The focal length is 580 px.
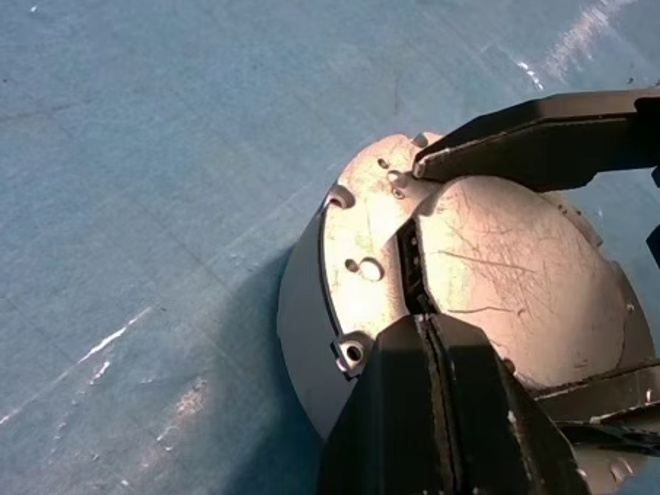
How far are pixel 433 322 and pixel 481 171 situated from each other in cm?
6.1

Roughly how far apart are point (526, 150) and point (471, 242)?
0.034m

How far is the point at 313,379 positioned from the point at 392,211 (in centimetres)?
3.9

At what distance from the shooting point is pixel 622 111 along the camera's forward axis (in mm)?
137

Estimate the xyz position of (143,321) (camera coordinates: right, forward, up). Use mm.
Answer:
(-41, 129, -16)

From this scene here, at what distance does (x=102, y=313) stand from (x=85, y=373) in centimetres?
1.4

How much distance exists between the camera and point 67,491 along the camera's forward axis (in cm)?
10.6

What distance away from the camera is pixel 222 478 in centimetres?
11.9

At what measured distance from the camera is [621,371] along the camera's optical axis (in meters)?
0.105

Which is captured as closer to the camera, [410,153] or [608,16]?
[410,153]

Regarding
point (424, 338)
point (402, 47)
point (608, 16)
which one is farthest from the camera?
point (608, 16)

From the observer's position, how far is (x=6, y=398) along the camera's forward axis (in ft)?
0.361

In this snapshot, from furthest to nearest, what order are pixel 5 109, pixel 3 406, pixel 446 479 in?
pixel 5 109 > pixel 3 406 > pixel 446 479

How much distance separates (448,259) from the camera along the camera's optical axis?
0.115m

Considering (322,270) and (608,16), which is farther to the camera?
(608,16)

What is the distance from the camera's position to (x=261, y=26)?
0.201 meters

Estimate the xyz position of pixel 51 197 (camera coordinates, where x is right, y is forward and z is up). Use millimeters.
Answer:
(-63, 135, 11)

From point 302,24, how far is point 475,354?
0.553ft

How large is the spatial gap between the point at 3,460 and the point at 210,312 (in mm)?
49

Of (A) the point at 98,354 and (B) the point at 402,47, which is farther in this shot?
(B) the point at 402,47

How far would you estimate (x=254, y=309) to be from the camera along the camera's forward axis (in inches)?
5.61

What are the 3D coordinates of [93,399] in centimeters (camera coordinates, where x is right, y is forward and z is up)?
(-4.6, 11.6, -3.0)

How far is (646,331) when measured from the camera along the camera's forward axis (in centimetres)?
13.0
